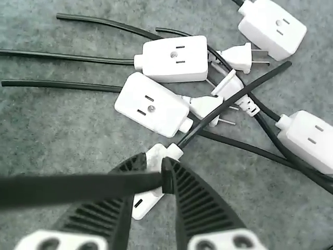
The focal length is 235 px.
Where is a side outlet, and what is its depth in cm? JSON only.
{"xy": [306, 135], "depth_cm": 17.0}
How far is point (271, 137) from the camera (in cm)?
18.3
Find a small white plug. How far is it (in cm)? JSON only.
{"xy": [167, 152], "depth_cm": 16.1}
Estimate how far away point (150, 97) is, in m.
0.166
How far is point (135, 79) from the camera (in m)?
0.165
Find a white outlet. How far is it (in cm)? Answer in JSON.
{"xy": [145, 203], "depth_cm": 16.2}
